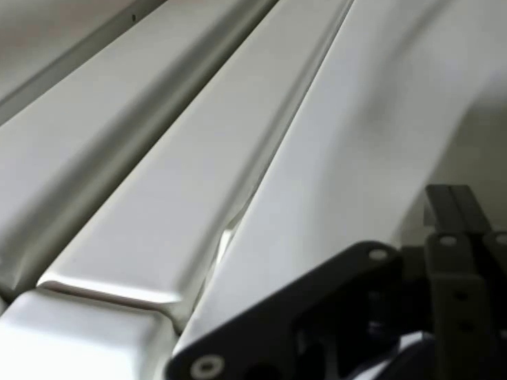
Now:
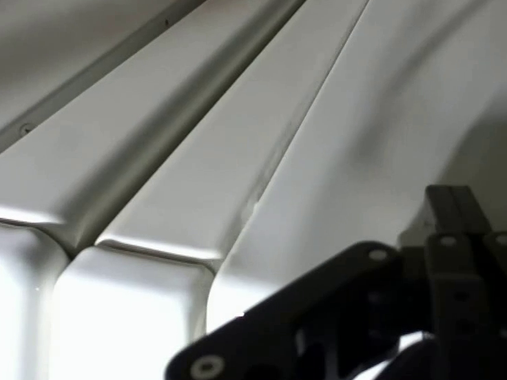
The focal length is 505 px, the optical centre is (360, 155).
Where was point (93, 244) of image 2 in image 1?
[34, 286]
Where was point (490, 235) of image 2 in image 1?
on the gripper
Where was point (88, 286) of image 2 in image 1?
[22, 339]
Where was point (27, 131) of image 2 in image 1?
out of view
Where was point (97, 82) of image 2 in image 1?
[53, 88]
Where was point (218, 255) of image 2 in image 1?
[178, 297]
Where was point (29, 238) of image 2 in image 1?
out of view
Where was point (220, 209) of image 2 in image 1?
[182, 240]
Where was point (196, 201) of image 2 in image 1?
[156, 230]
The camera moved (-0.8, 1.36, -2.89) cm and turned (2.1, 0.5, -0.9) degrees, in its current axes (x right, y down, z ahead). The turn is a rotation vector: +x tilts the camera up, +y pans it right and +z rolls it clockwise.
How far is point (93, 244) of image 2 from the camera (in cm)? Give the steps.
In image 1: (34, 286)
Lens distortion: small
With the camera's turn undone = (34, 286) rotated by (-2.1, -0.5, 0.9) degrees = (22, 301)
Shift in x = 22 − 93 = -71 px
Pixels from centre = 22 − 360 = -338 px
Depth = (focal length × move right − pixels from centre × move ahead) / shift = (505 × (-0.8) − (-338) × (-2.89)) / (-71) = (-404 − 976.82) / (-71) = -1380.82 / (-71) = 19.4 cm
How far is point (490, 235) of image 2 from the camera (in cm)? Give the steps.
In image 1: it moves with the camera, so can't triangulate
Depth ≈ 13.1 cm
